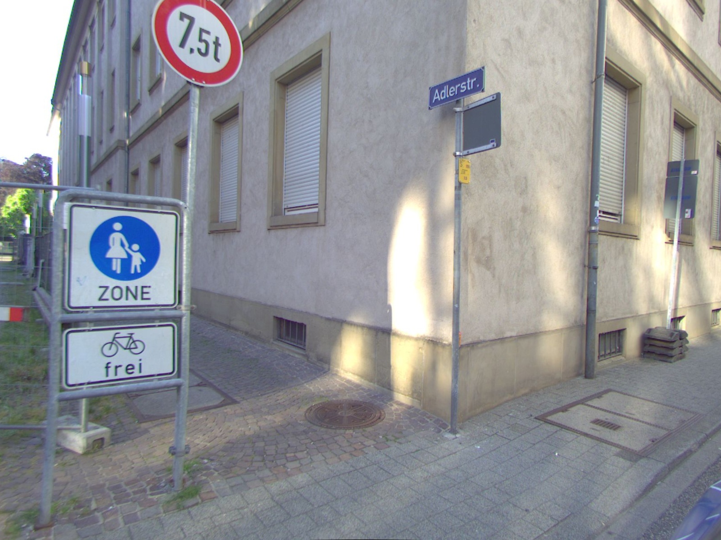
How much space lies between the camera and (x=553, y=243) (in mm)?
5078

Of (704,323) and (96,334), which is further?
(704,323)

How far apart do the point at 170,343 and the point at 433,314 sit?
4.99 m

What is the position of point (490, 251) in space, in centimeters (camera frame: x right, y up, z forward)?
(126, 17, 433)

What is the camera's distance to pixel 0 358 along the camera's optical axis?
19.5 feet

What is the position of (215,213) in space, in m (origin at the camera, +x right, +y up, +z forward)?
(-2.98, 1.12, 9.21)

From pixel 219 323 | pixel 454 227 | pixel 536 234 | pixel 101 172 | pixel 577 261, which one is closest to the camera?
pixel 454 227

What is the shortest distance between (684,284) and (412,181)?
21.9 ft

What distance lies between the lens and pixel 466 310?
4.13m

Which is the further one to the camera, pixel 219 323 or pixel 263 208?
pixel 219 323

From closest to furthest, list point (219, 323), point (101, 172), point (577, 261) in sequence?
1. point (577, 261)
2. point (219, 323)
3. point (101, 172)

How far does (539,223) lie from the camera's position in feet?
16.0

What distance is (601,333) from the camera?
595cm

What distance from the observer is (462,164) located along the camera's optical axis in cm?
381

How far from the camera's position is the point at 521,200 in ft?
15.2

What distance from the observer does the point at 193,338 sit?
7903 millimetres

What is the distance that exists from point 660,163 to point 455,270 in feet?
17.9

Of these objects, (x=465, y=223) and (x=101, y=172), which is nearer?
(x=465, y=223)

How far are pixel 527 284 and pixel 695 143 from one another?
6.43m

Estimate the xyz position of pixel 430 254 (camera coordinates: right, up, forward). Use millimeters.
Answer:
(679, 146, 4355)

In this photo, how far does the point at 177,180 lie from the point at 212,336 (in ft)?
16.9

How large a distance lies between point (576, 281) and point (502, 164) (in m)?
2.02

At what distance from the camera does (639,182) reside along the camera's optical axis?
6.68 metres
